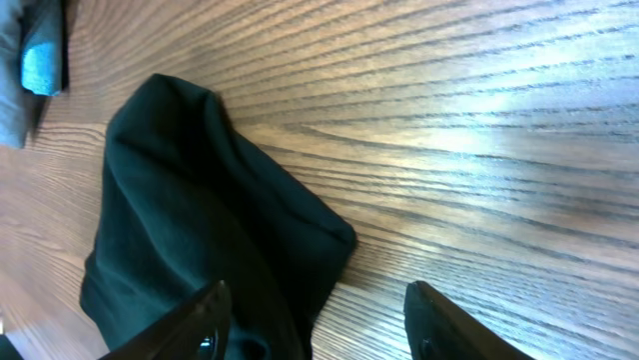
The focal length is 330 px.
| the black fabric at <212, 218> offset from gripper (L/R) (millimeters) | left by 56 |
| forward TCP travel left to the black fabric at <212, 218> (millimeters) | 75 |
